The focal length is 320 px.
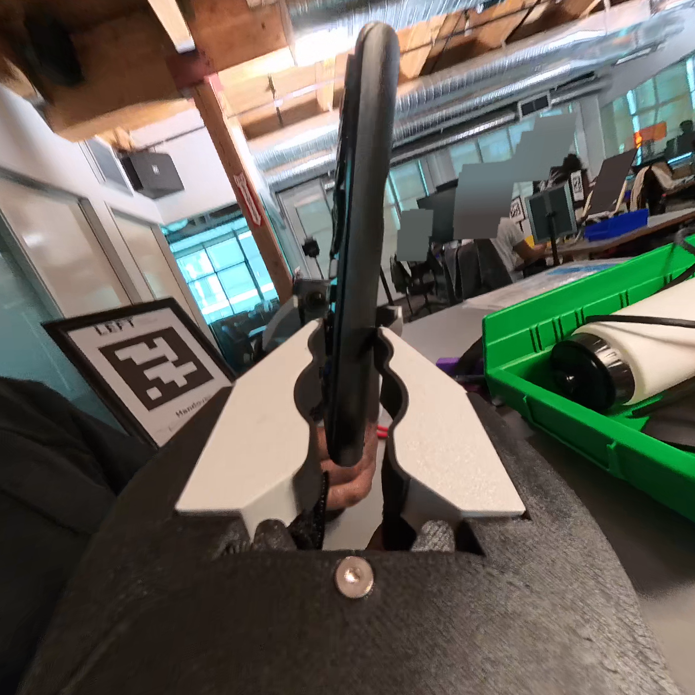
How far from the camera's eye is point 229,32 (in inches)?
105.67

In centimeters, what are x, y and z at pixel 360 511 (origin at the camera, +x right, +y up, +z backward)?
(1.1, -13.9, -26.5)

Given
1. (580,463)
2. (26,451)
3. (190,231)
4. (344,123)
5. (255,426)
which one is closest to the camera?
(255,426)

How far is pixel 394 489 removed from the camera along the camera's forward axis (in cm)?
7.3

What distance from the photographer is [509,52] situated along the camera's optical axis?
414.8cm

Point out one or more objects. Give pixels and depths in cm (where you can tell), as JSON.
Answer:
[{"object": "remote", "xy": [362, 220], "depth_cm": 12.6}, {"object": "dark sleeve", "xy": [33, 470], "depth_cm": 26.7}, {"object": "bin", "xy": [552, 387]}, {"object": "white bottle", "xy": [636, 344], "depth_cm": 23.6}]

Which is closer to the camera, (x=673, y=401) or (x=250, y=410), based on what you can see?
(x=250, y=410)

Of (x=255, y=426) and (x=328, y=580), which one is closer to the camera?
(x=328, y=580)

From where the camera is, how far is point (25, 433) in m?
0.308

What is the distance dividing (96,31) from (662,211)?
558.8 cm

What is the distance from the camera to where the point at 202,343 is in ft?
2.444

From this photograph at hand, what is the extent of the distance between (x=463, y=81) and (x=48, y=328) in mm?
5426

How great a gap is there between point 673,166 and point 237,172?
512.9cm

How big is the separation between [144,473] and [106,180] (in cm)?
430.7

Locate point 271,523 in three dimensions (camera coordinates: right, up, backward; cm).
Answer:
(-1.5, -3.4, -6.2)

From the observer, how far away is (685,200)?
11.257ft

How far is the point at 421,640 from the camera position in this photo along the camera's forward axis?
0.142 ft

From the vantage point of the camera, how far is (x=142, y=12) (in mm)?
2630
